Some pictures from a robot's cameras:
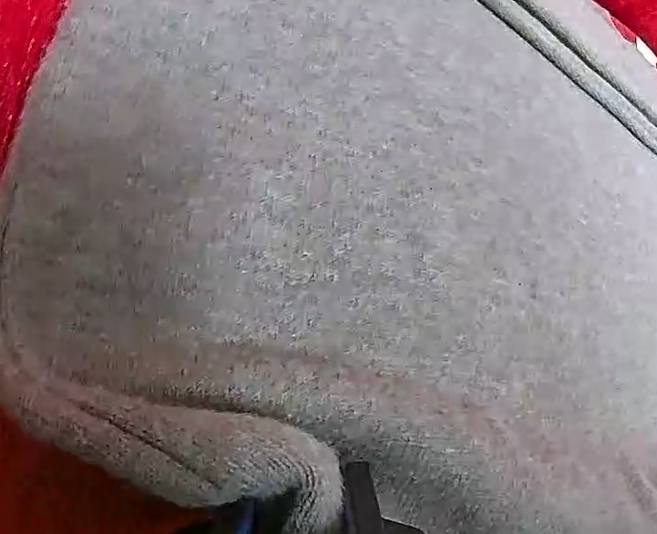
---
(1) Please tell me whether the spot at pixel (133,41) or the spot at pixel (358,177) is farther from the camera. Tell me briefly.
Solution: That's the spot at pixel (358,177).
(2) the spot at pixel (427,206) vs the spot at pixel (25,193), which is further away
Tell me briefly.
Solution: My answer is the spot at pixel (427,206).
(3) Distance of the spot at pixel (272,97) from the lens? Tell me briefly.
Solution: Maybe 14.1 cm.
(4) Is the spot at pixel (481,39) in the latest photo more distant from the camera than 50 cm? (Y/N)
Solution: N
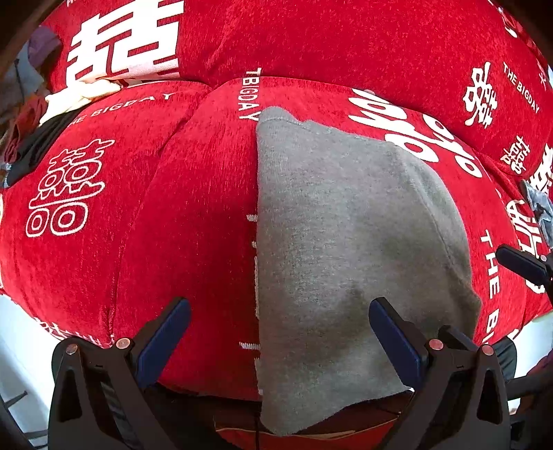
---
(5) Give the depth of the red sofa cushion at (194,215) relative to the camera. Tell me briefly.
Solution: I'd say 19.2 cm.
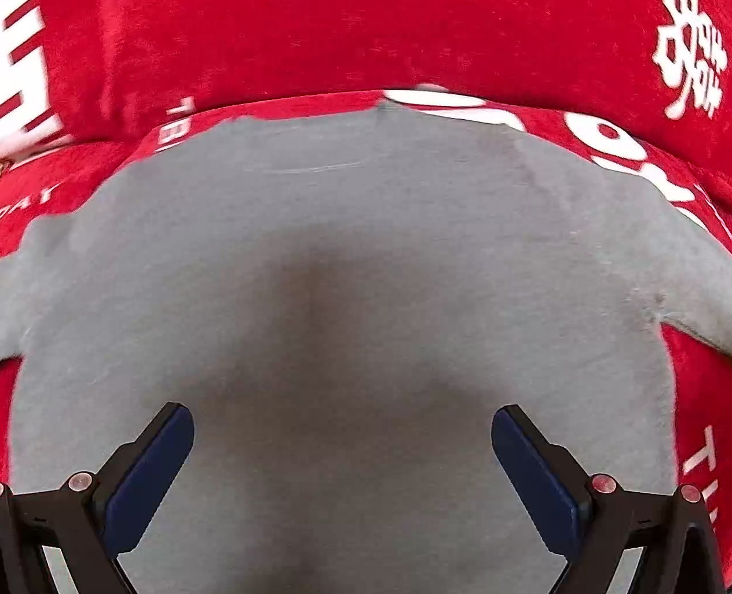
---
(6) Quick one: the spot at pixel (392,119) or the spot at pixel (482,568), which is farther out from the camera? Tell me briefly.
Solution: That's the spot at pixel (392,119).
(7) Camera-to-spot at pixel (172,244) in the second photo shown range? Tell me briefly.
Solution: 18.2 cm, roughly.
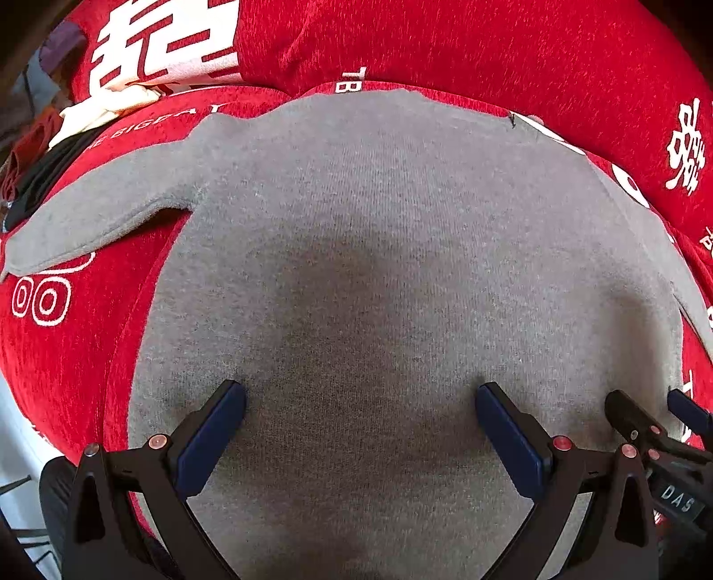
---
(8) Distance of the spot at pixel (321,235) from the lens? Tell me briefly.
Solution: Somewhere near 13.5 cm.
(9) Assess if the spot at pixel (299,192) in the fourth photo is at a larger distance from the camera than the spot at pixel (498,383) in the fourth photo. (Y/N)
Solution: Y
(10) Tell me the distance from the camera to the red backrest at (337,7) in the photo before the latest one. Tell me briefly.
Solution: 21.5 cm, roughly.
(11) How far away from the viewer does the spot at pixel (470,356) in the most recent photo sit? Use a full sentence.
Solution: The camera is 11.2 cm from the spot at pixel (470,356) in the most recent photo.
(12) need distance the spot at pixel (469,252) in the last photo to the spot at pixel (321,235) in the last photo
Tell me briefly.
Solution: Roughly 7.7 cm in a straight line.
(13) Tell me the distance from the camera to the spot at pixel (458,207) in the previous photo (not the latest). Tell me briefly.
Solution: It's roughly 21.4 cm from the lens.
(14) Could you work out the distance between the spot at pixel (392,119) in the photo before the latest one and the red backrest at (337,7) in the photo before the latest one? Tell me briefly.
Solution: approx 10.8 cm
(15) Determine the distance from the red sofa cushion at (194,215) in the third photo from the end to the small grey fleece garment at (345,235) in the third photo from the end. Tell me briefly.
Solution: The distance is about 13.8 cm.
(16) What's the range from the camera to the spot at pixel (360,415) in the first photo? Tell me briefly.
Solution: Maybe 12.2 cm.
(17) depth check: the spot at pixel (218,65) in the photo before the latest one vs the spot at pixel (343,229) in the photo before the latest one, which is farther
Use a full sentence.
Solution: That's the spot at pixel (218,65) in the photo before the latest one.
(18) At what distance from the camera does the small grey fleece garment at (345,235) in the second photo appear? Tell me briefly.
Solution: It's roughly 14.3 cm from the lens.
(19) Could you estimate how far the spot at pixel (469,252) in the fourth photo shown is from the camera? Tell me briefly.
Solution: Somewhere near 13.4 cm.
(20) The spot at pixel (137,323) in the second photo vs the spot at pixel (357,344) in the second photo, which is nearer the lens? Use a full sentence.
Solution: The spot at pixel (357,344) in the second photo is closer to the camera.
